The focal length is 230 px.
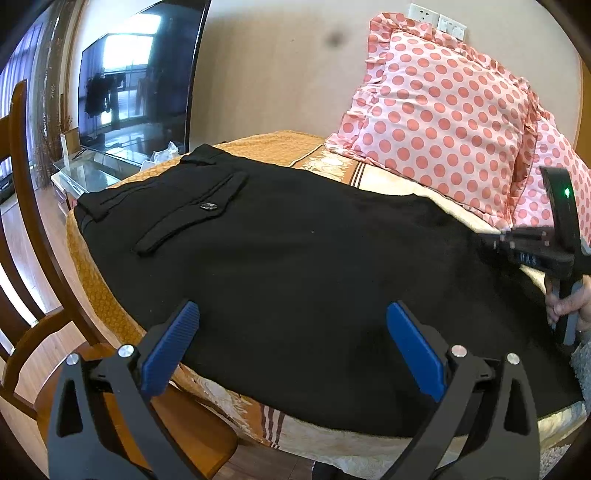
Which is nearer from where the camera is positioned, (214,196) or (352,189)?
(214,196)

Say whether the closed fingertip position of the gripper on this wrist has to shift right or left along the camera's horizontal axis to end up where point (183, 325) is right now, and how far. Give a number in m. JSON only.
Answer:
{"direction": "left", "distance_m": 0.048}

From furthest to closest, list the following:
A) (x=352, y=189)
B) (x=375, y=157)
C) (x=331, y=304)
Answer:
1. (x=375, y=157)
2. (x=352, y=189)
3. (x=331, y=304)

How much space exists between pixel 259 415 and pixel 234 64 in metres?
0.844

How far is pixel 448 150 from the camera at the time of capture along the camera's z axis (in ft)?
1.235

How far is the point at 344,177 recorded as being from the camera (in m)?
0.342

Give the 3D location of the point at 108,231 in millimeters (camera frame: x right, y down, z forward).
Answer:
(-125, -7, 115)

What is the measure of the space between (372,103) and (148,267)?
21.58 inches

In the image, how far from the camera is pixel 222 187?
18.9 centimetres

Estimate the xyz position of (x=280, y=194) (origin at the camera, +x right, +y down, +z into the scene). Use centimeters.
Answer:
(-1.3, -4.3, 20.1)

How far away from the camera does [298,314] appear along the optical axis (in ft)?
0.373

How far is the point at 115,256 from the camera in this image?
0.347ft

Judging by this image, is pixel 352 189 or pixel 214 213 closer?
pixel 214 213

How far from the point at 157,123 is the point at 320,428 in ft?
2.802

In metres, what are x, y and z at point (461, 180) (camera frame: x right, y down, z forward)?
(0.366, -0.136, 0.384)

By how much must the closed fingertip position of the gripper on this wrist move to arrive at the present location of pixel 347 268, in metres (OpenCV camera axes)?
(0.035, -0.017, 0.017)

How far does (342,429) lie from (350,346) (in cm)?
4.4

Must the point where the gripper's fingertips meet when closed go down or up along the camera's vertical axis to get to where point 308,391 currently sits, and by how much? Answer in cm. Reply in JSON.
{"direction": "down", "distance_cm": 2.9}

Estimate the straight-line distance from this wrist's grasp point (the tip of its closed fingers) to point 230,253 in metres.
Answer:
0.048

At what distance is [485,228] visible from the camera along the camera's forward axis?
0.349 meters

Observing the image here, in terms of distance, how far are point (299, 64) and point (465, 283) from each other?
26.30 inches

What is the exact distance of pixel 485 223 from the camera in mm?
370

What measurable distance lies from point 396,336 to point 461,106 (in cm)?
53.3

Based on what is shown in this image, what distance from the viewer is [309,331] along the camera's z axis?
10.7 cm

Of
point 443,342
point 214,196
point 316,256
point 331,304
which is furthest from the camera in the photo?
point 214,196

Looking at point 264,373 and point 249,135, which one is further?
point 249,135

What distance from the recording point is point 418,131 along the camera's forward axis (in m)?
0.389
